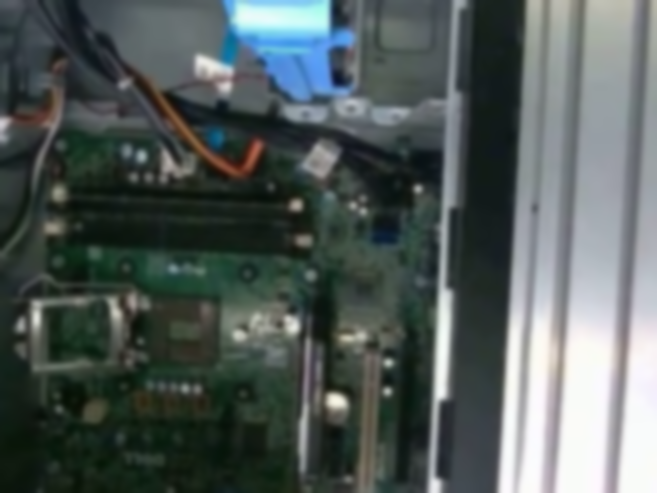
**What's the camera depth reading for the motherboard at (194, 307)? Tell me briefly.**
Around 43.1 centimetres.

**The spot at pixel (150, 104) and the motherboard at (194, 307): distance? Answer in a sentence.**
It comes to 13.1 centimetres.

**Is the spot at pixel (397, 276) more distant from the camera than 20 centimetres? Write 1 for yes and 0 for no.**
1

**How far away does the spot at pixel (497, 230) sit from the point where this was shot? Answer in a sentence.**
The camera is 26.1 centimetres from the spot at pixel (497, 230).

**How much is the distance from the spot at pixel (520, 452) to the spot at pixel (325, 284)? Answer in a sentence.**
They're about 16.8 centimetres apart.

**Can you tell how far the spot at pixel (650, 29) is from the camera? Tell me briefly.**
Roughly 41.4 centimetres.

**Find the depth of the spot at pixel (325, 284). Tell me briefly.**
Around 42.7 centimetres.

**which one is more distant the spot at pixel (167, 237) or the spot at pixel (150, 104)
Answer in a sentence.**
The spot at pixel (167, 237) is farther.

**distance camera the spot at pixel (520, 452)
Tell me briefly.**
45.8 centimetres or so.

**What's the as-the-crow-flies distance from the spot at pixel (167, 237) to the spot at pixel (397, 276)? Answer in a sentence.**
I'd say 14.0 centimetres.

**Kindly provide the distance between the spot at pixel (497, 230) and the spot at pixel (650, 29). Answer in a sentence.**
It's about 24.0 centimetres.

